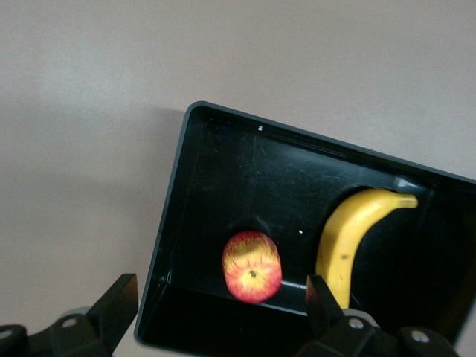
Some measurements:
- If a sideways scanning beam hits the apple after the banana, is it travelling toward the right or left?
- left
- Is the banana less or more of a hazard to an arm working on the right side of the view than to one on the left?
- more
